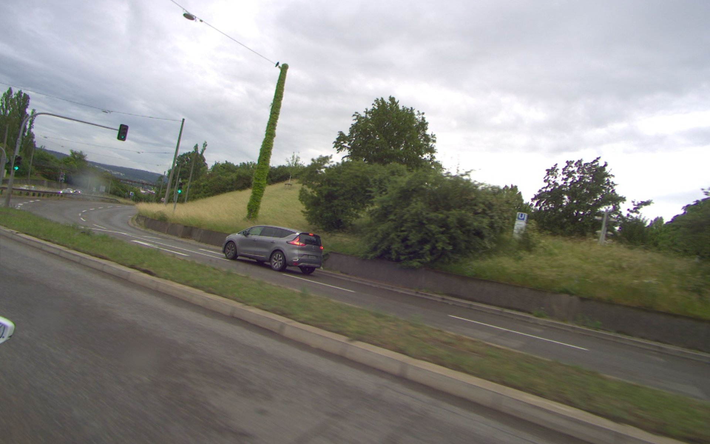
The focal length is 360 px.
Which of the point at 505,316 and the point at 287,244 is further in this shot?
the point at 287,244

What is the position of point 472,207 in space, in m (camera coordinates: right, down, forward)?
(4.31, -0.89, 13.55)

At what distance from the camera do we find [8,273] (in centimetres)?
633

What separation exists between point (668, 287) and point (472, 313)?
597 cm

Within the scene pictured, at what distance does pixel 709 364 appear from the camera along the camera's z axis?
8.81m

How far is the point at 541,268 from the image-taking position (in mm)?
12883

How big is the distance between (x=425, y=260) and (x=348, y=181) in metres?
6.48

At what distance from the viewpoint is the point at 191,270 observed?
8.40 metres

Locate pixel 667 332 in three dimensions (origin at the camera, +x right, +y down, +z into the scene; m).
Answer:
(8.58, 2.67, 10.08)

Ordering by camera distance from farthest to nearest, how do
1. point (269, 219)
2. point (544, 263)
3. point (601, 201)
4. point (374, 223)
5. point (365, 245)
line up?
point (601, 201) > point (269, 219) > point (374, 223) > point (365, 245) > point (544, 263)

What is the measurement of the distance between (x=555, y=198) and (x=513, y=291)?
36.4m

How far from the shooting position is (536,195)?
44.1 m

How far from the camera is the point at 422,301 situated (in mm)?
12041

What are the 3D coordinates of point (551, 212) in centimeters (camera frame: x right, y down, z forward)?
(2282, -221, 4278)

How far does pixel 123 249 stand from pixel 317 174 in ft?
36.1

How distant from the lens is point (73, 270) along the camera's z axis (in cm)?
741

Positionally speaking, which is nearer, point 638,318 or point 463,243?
point 638,318

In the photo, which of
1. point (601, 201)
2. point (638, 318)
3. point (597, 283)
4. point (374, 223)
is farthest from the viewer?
point (601, 201)

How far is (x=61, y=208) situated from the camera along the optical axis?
34084mm

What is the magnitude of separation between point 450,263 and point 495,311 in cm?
327

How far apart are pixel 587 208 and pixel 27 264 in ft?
154

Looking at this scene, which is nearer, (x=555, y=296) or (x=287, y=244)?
(x=555, y=296)

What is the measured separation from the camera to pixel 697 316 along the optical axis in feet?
32.9
